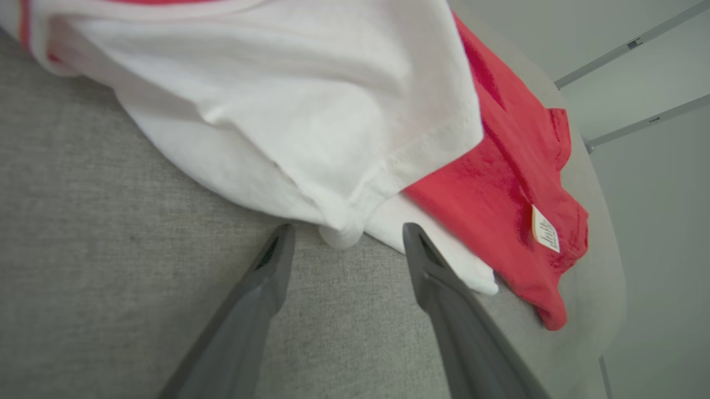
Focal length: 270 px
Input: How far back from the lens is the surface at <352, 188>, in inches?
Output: 4.2 in
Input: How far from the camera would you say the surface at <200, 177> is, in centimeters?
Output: 9.4 cm
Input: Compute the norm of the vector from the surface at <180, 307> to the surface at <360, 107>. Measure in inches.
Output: 3.8 in
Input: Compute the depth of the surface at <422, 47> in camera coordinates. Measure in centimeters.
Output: 10.0 cm
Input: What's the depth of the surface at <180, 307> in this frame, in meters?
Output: 0.088 m
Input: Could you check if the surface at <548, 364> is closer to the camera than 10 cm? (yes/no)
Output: no
